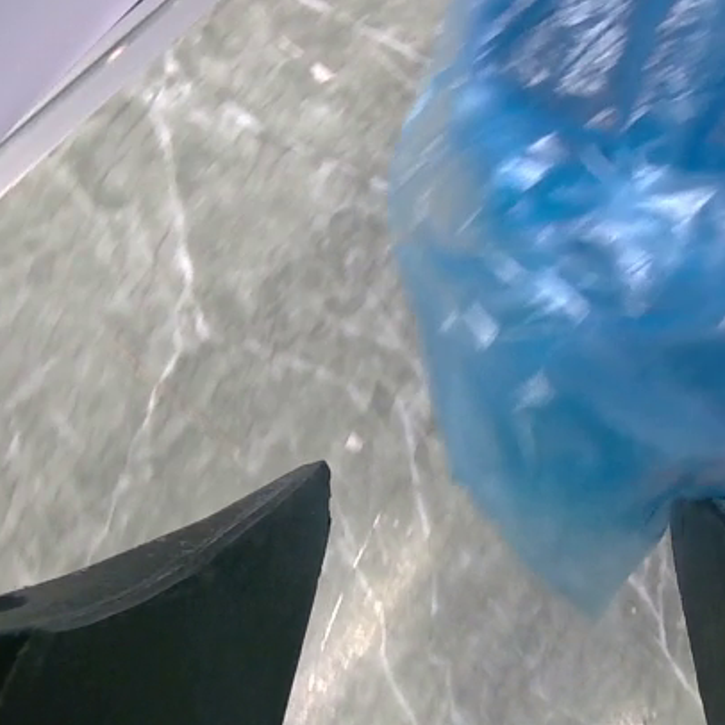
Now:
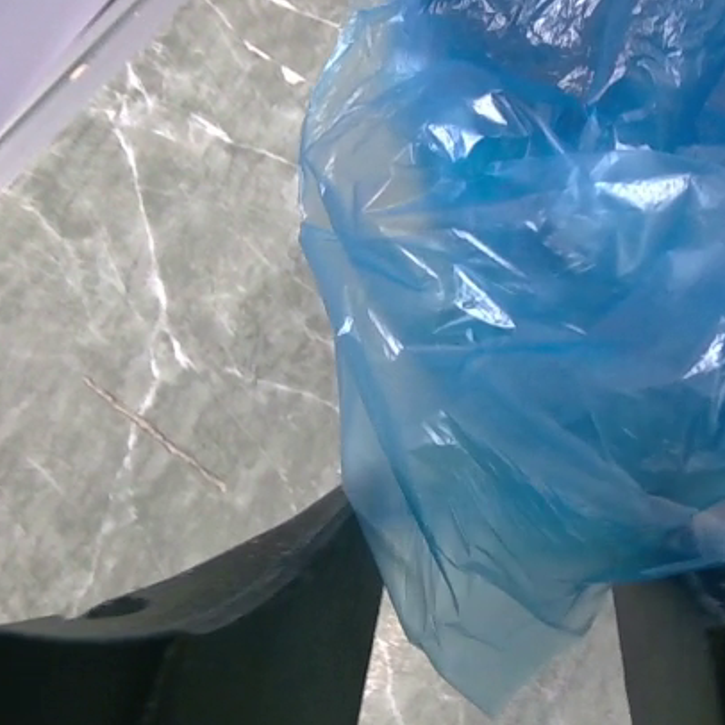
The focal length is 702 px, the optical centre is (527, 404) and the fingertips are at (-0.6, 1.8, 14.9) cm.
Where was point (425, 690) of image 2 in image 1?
[416, 652]
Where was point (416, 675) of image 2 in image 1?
[409, 637]
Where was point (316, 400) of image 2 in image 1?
[330, 376]
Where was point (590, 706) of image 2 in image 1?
[567, 675]
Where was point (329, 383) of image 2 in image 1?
[343, 361]
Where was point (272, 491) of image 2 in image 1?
[282, 459]
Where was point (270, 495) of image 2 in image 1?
[280, 463]
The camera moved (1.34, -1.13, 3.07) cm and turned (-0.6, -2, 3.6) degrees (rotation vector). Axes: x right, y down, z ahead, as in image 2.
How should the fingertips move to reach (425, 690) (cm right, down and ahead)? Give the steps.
Same point in image 1: (416, 652)
Lens distortion: small
Without the rotation = (416, 652) rotated by (0.6, 2, -3.6) degrees = (457, 648)
Shift in y = 648 - 690 = -42 px
Pixels from centre = 648 - 404 = 244 px
Depth = (focal length * move down - pixels from centre * move ahead) / shift = (702 * (-1.13) - 244 * 3.07) / (-42) = (-793.26 - 749.08) / (-42) = -1542.34 / (-42) = 36.7 cm
Right of the camera = (x - centre x) * depth / focal length = (425 - 527) * 36.7 / 702 = -5.3 cm
Down from the camera = (y - centre y) * depth / focal length = (690 - 404) * 36.7 / 702 = 15.0 cm
From the fingertips = (right, down, depth) - fingertips = (-5.3, 15.0, 36.7) - (-0.6, 1.8, 14.9) = (-4.7, 13.2, 21.8) cm
If I closed now, would that point be between the fingertips? no
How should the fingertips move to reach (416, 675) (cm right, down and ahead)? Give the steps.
Same point in image 1: (409, 637)
Lens distortion: small
Without the rotation = (409, 637) rotated by (0.6, 2, -3.6) degrees = (449, 634)
Shift in y = 634 - 675 = -41 px
Pixels from centre = 634 - 404 = 230 px
Depth = (focal length * move down - pixels from centre * move ahead) / shift = (702 * (-1.13) - 230 * 3.07) / (-41) = (-793.26 - 706.1) / (-41) = -1499.36 / (-41) = 36.6 cm
Right of the camera: about -5.8 cm
Down from the camera: about 14.3 cm
From the fingertips = (right, down, depth) - fingertips = (-5.8, 14.3, 36.6) - (-0.6, 1.8, 14.9) = (-5.2, 12.5, 21.7) cm
If I closed now, would that point be between the fingertips? no
